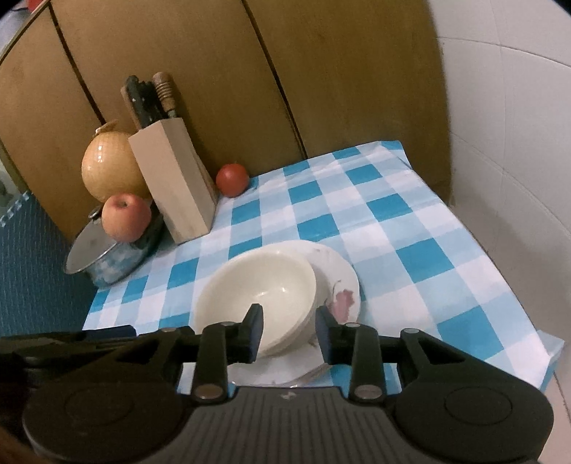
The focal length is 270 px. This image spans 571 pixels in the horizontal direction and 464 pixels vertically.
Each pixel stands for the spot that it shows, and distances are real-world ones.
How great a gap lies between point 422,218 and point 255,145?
375mm

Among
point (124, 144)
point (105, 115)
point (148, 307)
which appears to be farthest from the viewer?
point (105, 115)

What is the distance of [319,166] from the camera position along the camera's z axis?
54.6 centimetres

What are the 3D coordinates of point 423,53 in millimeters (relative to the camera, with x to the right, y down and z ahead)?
(297, -395, 439)

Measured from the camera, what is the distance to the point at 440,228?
0.32m

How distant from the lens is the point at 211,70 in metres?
0.45

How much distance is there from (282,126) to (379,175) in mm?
228

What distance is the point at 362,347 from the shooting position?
3.01 inches

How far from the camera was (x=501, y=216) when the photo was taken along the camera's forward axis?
0.46 m

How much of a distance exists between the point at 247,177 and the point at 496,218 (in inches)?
22.22

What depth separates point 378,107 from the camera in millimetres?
521

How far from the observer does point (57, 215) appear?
611mm

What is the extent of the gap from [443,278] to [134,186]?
504 millimetres

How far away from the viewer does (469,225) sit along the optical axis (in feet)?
2.02

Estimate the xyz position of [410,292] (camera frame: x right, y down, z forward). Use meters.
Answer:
(0.133, 0.064, 0.263)

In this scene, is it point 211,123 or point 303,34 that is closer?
point 303,34

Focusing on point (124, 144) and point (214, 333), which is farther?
point (124, 144)

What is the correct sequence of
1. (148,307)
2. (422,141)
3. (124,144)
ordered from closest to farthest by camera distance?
(148,307), (124,144), (422,141)

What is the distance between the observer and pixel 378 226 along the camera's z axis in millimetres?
358

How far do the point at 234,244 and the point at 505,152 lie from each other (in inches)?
21.15

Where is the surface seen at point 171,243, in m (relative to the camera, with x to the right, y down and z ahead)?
(-0.226, 0.020, 0.505)

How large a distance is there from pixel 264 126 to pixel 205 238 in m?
0.26

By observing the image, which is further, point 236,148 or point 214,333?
point 236,148
